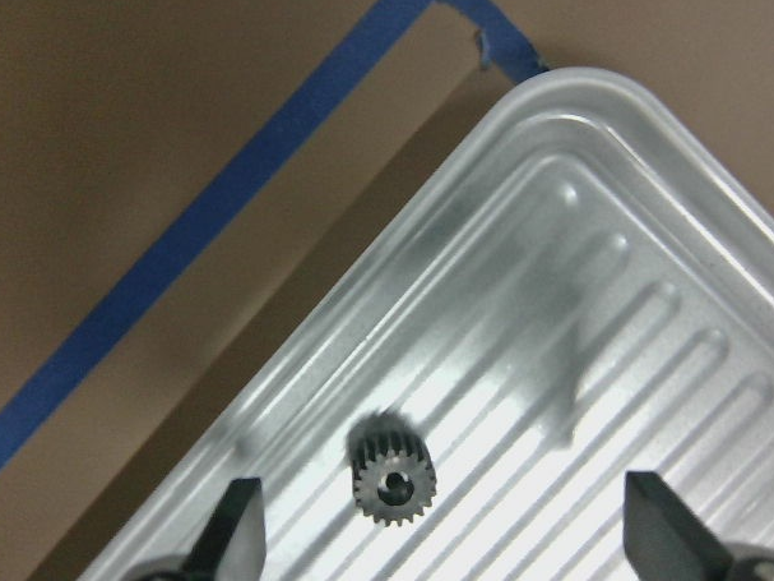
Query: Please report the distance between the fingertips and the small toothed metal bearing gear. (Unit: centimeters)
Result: 2.1cm
